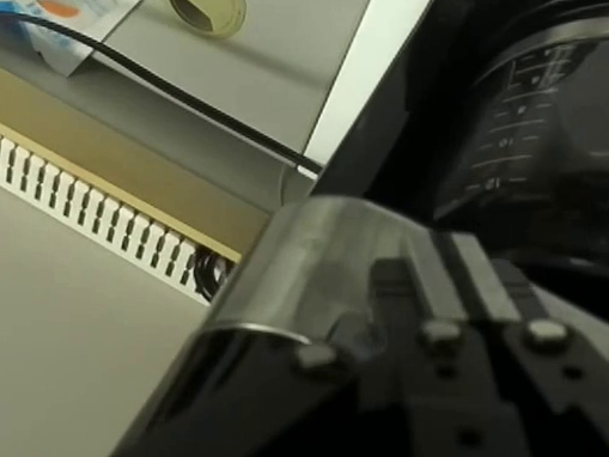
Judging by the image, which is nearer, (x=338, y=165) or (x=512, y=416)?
(x=512, y=416)

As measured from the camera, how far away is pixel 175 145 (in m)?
0.704

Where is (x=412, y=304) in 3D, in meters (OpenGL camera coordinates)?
(0.018, -0.013, -0.150)

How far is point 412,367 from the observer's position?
123 millimetres

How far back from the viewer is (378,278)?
166 millimetres

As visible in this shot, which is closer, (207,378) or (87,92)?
(207,378)

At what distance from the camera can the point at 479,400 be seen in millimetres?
108

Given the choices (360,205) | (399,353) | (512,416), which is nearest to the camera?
(512,416)

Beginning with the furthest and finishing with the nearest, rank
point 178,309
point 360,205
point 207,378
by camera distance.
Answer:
point 178,309
point 360,205
point 207,378

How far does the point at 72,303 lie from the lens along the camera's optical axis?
25.00 inches

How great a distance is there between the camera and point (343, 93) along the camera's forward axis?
1.582 ft

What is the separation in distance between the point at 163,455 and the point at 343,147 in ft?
0.723

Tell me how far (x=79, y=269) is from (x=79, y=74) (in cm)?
18.4

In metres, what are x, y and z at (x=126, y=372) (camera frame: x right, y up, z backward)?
(-0.124, -0.100, -0.611)

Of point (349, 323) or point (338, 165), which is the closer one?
point (349, 323)

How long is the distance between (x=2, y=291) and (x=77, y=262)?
0.058 m

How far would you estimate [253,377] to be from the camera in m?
0.117

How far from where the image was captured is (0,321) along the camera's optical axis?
61.2cm

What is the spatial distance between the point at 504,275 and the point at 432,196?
5.51 inches

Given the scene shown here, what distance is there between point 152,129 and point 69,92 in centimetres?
8.3

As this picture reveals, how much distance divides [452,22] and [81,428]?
371mm

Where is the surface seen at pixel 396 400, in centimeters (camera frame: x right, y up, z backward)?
(1.3, -2.4, -12.2)

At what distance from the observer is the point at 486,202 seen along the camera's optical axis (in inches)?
10.88
